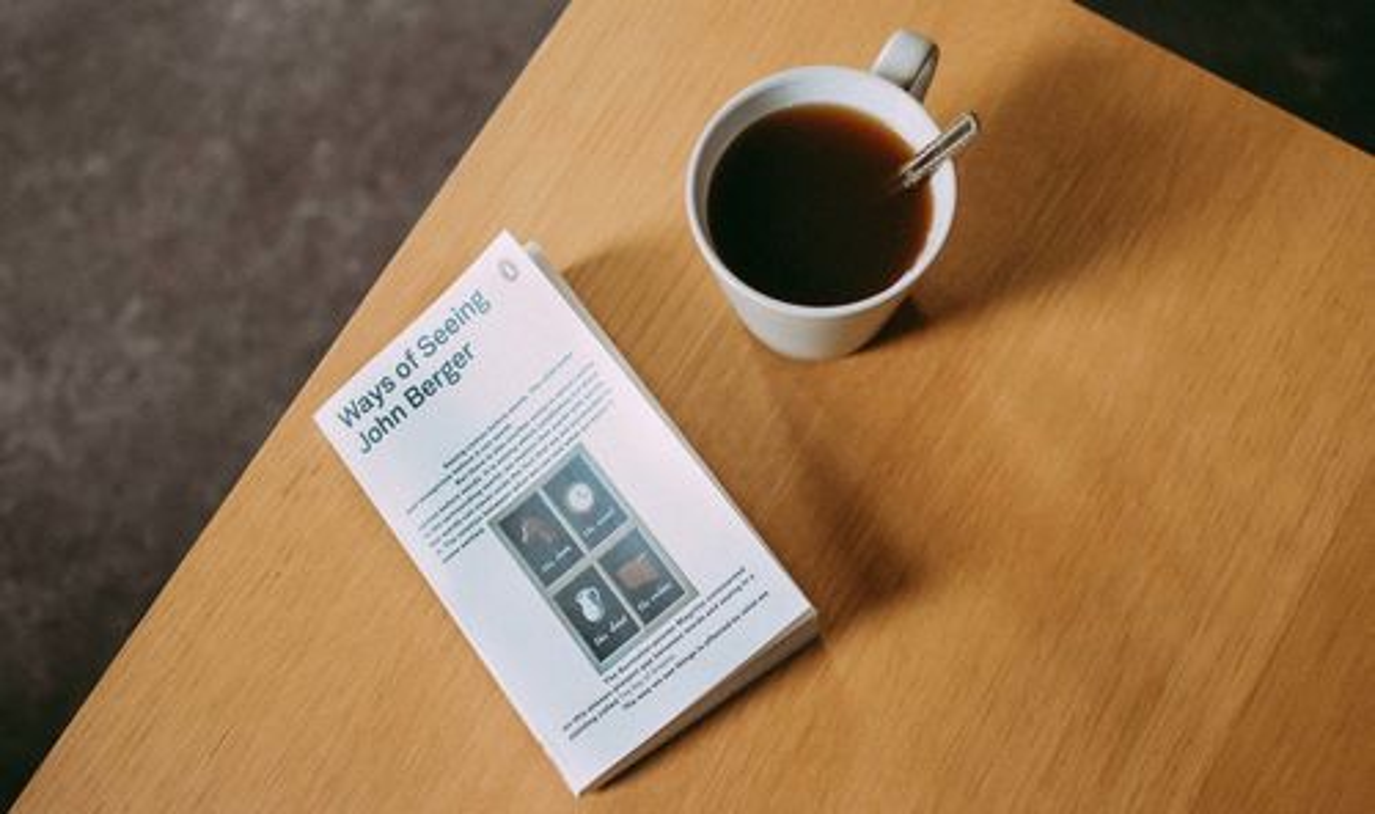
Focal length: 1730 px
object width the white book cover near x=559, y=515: 11.0 cm
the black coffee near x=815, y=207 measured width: 8.0 cm
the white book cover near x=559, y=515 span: 18.3 cm
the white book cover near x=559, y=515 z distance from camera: 65.9 cm
